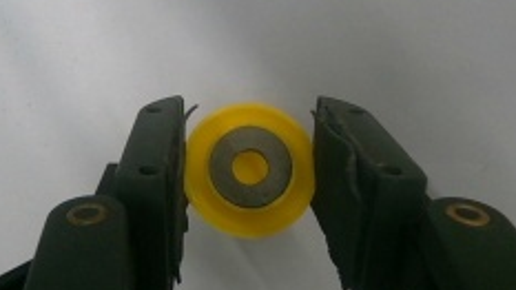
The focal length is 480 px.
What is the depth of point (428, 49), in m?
0.14
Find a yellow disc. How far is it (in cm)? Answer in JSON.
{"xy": [249, 222], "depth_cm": 9.0}
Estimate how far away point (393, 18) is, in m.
0.14
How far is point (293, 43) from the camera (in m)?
0.14
